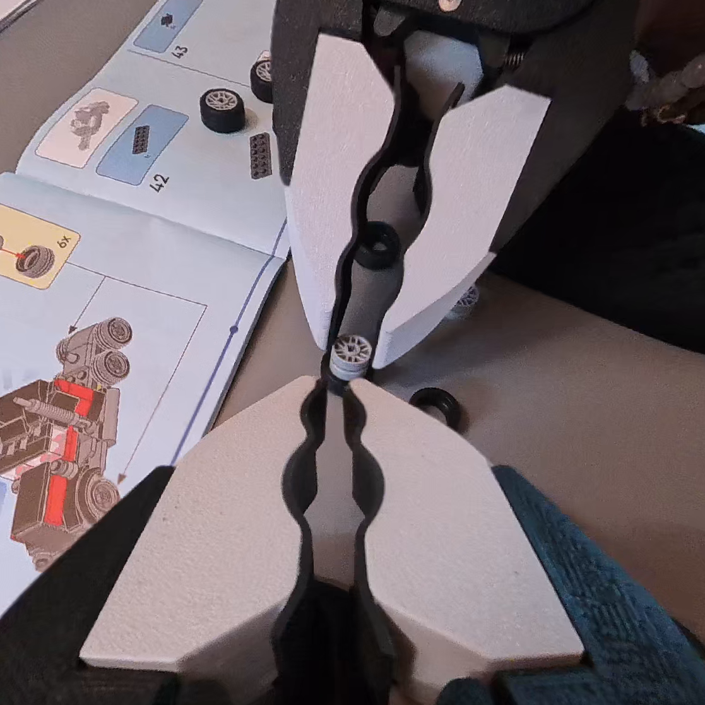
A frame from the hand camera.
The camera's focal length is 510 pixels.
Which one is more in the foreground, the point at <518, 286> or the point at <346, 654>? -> The point at <346, 654>
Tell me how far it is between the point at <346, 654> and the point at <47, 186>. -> About 226mm
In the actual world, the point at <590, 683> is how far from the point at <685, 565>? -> About 159mm
